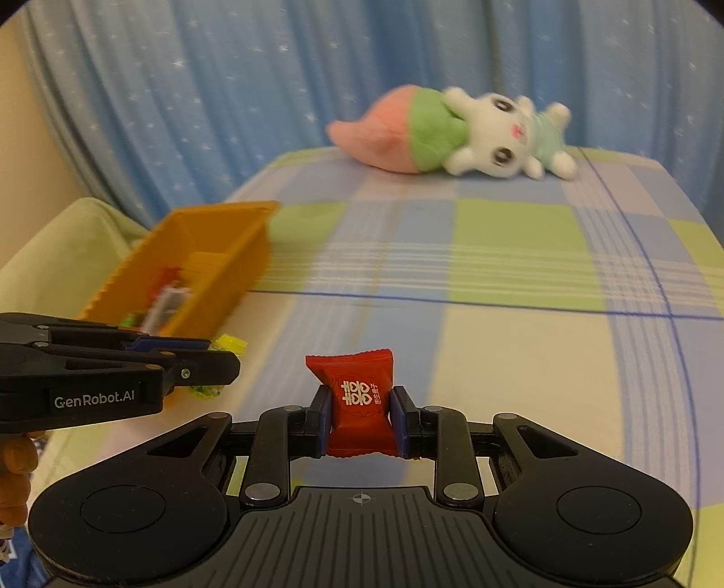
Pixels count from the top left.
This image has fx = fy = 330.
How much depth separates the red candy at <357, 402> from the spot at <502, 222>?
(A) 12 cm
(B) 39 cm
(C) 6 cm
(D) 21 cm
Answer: (D)
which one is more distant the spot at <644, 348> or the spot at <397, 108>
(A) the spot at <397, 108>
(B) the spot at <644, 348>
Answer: (A)
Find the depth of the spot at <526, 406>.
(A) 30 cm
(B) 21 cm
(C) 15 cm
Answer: (B)
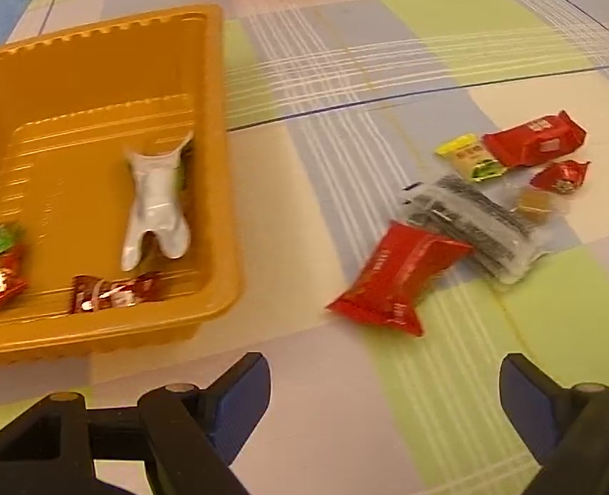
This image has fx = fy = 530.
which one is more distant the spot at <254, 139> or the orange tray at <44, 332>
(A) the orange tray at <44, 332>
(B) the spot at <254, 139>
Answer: (B)
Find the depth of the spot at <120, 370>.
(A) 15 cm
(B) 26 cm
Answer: (B)
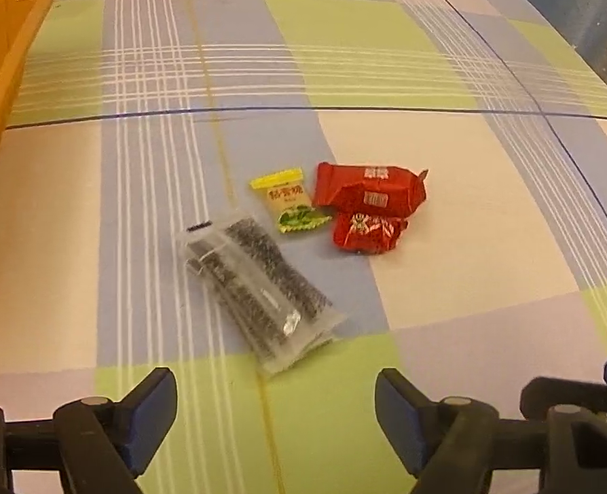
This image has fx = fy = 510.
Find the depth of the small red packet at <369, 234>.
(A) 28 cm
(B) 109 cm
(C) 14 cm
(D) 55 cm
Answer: (A)
